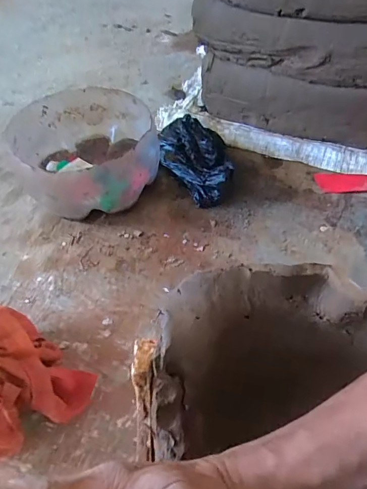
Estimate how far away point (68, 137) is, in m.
0.634
